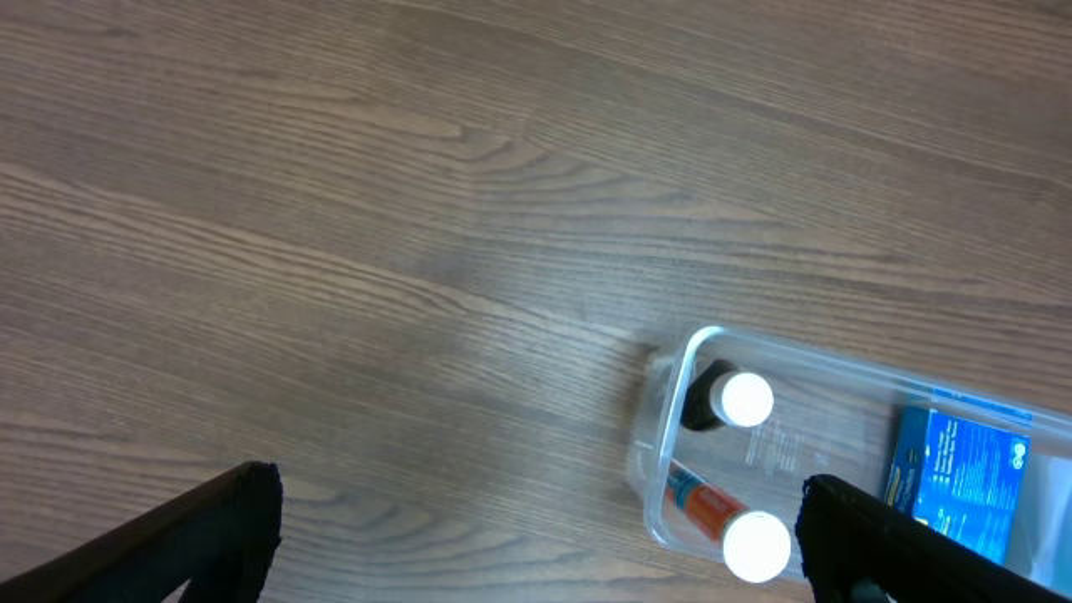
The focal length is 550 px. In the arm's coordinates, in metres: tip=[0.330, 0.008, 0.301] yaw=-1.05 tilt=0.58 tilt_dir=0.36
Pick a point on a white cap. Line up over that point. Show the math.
White cap: pixel (742, 396)
Going straight down, the gripper lands at: (491, 395)
Error right in the image ≈ 0.135 m
Error up in the image ≈ 0.007 m
Image right, in the arm's axes = (cos(yaw), sin(yaw)) = (cos(-1.05), sin(-1.05)) = (0.498, -0.867)
Image up, in the arm's axes = (-sin(yaw), cos(yaw)) = (0.867, 0.498)
Move = error right · image right + error up · image up = 0.135 · (0.498, -0.867) + 0.007 · (0.867, 0.498) = (0.073, -0.114) m
Target = tip + move = (0.330, 0.008) + (0.073, -0.114) = (0.403, -0.106) m
Distance to move = √(0.073² + (-0.114)²) = 0.135 m
Lined up to begin with (within 0.02 m)? 0.135 ≥ 0.02, so no
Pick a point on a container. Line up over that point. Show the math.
Container: pixel (828, 429)
Going straight down, the gripper lands at: (491, 395)
Error right in the image ≈ 0.262 m
Error up in the image ≈ -0.026 m
Image right, in the arm's axes = (cos(yaw), sin(yaw)) = (cos(-1.05), sin(-1.05)) = (0.498, -0.867)
Image up, in the arm's axes = (-sin(yaw), cos(yaw)) = (0.867, 0.498)
Move = error right · image right + error up · image up = 0.262 · (0.498, -0.867) + (-0.026) · (0.867, 0.498) = (0.108, -0.240) m
Target = tip + move = (0.330, 0.008) + (0.108, -0.240) = (0.438, -0.232) m
Distance to move = √(0.108² + (-0.240)²) = 0.263 m
Lined up to begin with (within 0.02 m)? 0.263 ≥ 0.02, so no
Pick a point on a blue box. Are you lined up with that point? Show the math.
Blue box: pixel (958, 463)
Going straight down, the gripper lands at: (491, 395)
Error right in the image ≈ 0.336 m
Error up in the image ≈ -0.045 m
Image right, in the arm's axes = (cos(yaw), sin(yaw)) = (cos(-1.05), sin(-1.05)) = (0.498, -0.867)
Image up, in the arm's axes = (-sin(yaw), cos(yaw)) = (0.867, 0.498)
Move = error right · image right + error up · image up = 0.336 · (0.498, -0.867) + (-0.045) · (0.867, 0.498) = (0.128, -0.314) m
Target = tip + move = (0.330, 0.008) + (0.128, -0.314) = (0.458, -0.306) m
Distance to move = √(0.128² + (-0.314)²) = 0.339 m
Lined up (within 0.02 m)? 0.339 ≥ 0.02, so no
